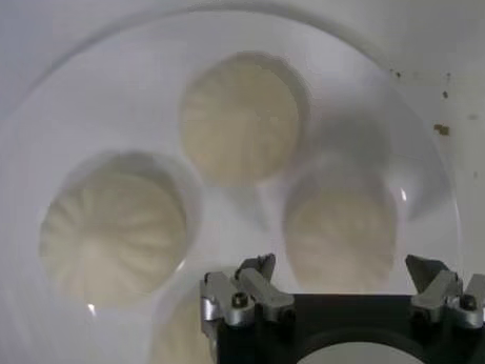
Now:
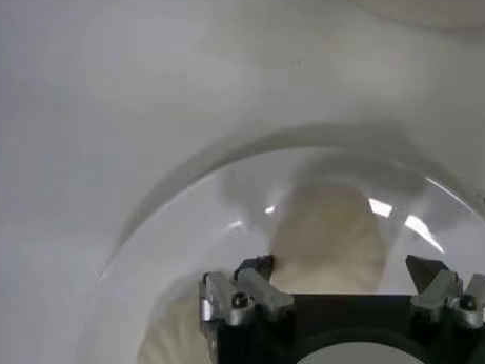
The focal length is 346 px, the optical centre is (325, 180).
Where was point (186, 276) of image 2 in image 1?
[91, 158]
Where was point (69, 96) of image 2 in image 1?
out of view
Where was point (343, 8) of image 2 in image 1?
out of view
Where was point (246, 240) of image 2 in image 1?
[155, 118]
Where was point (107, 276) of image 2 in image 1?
out of view
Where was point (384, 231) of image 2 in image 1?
[299, 104]
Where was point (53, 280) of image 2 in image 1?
out of view
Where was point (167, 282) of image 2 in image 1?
[70, 164]
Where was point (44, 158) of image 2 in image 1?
out of view
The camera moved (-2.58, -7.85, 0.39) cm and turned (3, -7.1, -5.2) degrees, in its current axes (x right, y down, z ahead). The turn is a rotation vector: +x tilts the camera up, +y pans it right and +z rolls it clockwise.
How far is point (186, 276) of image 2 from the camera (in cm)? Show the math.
Match in image 1: (91, 158)
Lens distortion: small
Corrected for the turn = (91, 158) rotated by (-3, 7.1, 5.2) degrees = (151, 159)
Parallax in y = 159 − 276 = -117 px
Pixels from centre = 159 − 180 = -21 px
Depth = (focal length × move down − pixels from centre × move ahead) ÷ parallax = (346 × (-7.85) − (-21) × 0.39) ÷ (-117) = (-2716.1 − (-8.19)) ÷ (-117) = -2707.91 ÷ (-117) = 23.1 cm
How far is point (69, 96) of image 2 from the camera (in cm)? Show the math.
Match in image 1: out of view, so can't triangulate
Depth ≈ 24.3 cm
